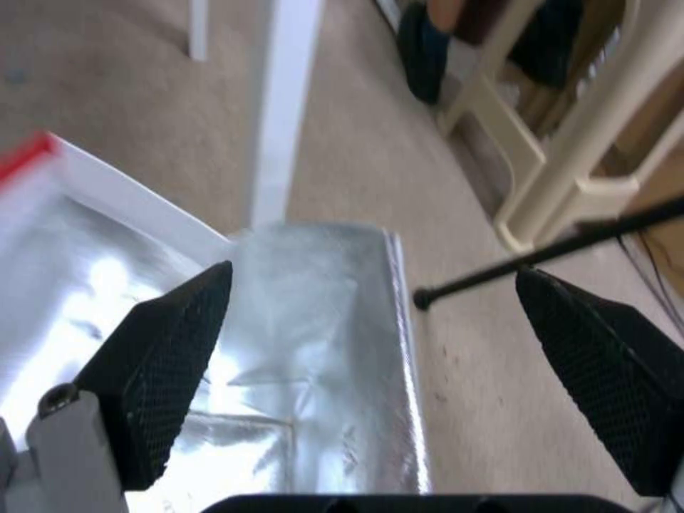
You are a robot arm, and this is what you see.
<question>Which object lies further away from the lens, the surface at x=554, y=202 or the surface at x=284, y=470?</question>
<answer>the surface at x=554, y=202</answer>
